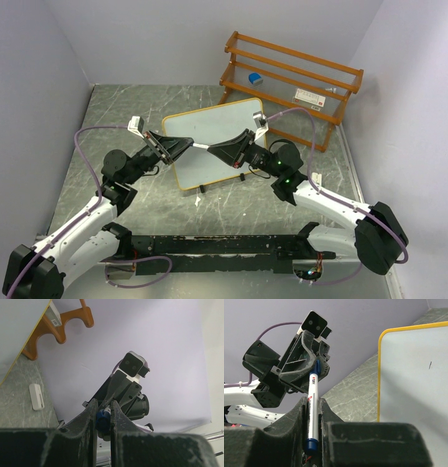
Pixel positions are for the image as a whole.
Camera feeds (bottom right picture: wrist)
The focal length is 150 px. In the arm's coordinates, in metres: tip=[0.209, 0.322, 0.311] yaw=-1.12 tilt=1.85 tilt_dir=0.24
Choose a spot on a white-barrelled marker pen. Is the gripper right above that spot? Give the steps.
White-barrelled marker pen: at (313, 383)
Going straight down, the gripper lands at: (314, 401)
Gap right in the picture ≈ 0.002 m
Gap up in the picture ≈ 0.021 m
Picture right, in the arm's axes = (cos(yaw), sin(yaw)) = (cos(-1.12), sin(-1.12)) = (0.436, -0.900)
Picture up, in the arm's axes = (-sin(yaw), cos(yaw)) = (0.900, 0.436)
Move = gap right * picture right + gap up * picture up = 0.002 * (0.436, -0.900) + 0.021 * (0.900, 0.436) = (0.020, 0.007) m
New position = tip + move = (0.209, 0.322) + (0.020, 0.007) = (0.229, 0.329) m
Length of the move = sqrt(0.020^2 + 0.007^2) = 0.021 m
Lined up (within 0.02 m)? 0.021 >= 0.02, so no
